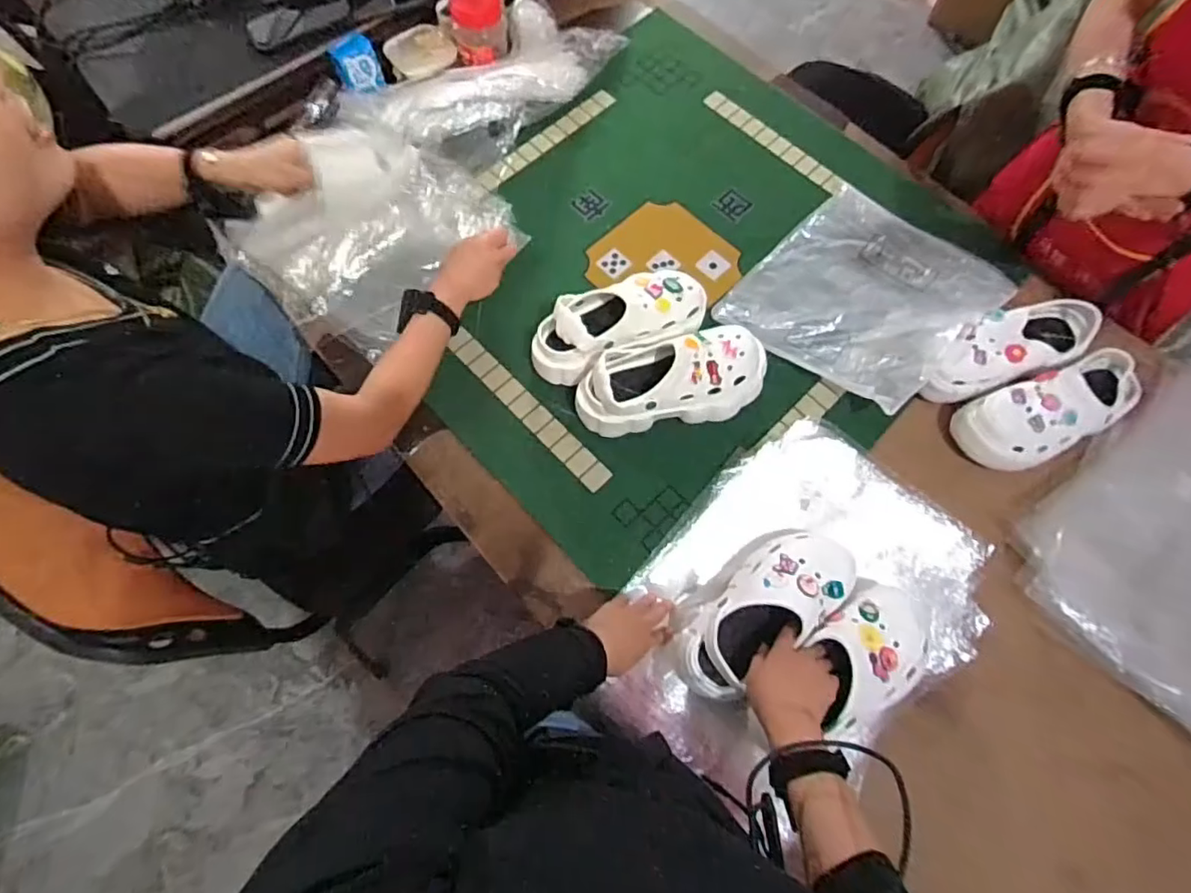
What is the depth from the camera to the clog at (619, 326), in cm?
87.4
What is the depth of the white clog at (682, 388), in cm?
80.2
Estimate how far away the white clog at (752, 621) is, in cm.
70.1
